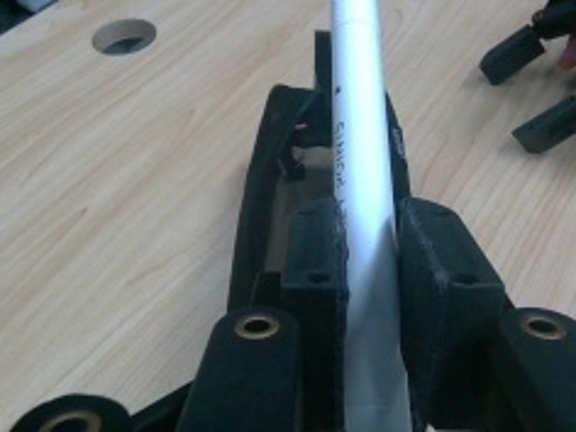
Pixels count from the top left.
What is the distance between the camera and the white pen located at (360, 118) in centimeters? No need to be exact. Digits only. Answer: 12
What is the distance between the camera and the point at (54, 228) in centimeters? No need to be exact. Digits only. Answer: 31
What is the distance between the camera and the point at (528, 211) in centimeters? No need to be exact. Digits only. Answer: 29
